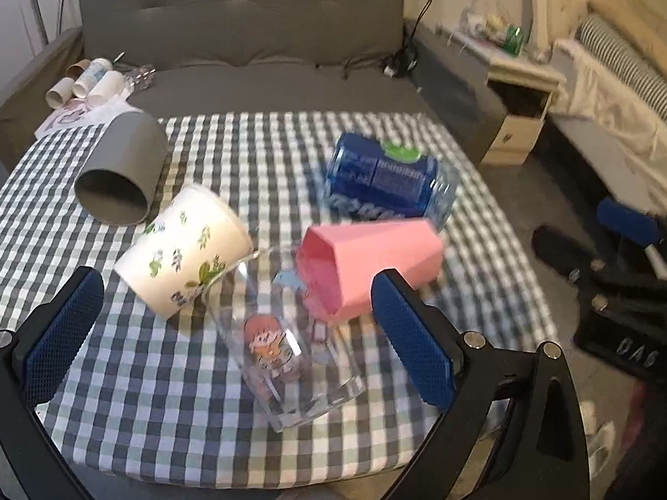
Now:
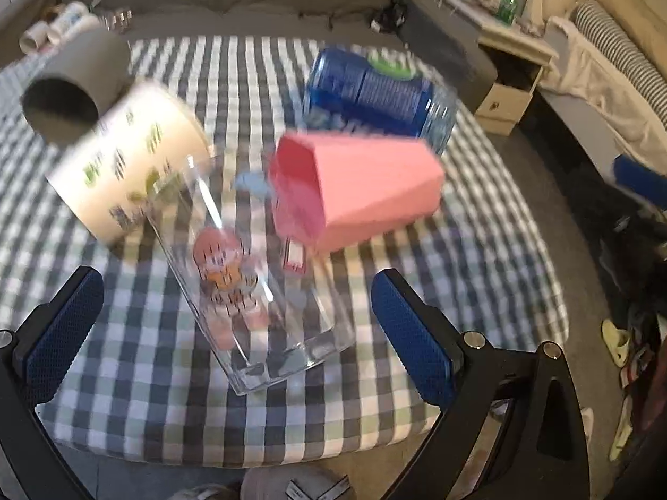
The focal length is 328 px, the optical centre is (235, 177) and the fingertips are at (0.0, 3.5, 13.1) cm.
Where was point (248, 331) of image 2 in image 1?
[283, 384]
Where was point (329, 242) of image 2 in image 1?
[346, 315]
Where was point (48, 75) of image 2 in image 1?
[100, 168]
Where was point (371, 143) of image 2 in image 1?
[381, 232]
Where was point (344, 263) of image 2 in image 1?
[359, 326]
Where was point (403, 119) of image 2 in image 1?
[411, 199]
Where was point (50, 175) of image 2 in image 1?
[114, 263]
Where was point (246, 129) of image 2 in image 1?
[276, 210]
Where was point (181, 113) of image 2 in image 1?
[226, 215]
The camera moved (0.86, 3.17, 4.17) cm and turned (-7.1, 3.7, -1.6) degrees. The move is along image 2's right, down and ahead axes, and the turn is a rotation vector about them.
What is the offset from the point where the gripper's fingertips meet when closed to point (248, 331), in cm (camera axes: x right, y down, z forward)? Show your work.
Match in image 1: (283, 384)
Lens distortion: too large to triangulate
Estimated depth ≈ 11.2 cm
Right of the camera ≈ 0.5 cm
Down from the camera ≈ 5.7 cm
From the fingertips = (right, down, depth) - fingertips = (0.5, 5.7, 11.2) - (0.0, 3.5, 13.1) = (0.5, 2.2, -1.9) cm
Between the fingers? maybe
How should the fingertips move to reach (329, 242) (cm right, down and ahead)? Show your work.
Match in image 1: (346, 315)
Lens distortion: too large to triangulate
Estimated depth ≈ 15.2 cm
Right of the camera ≈ 4.5 cm
Down from the camera ≈ 3.2 cm
From the fingertips = (right, down, depth) - fingertips = (4.5, 3.2, 15.2) - (0.0, 3.5, 13.1) = (4.5, -0.3, 2.1) cm
Between the fingers? no
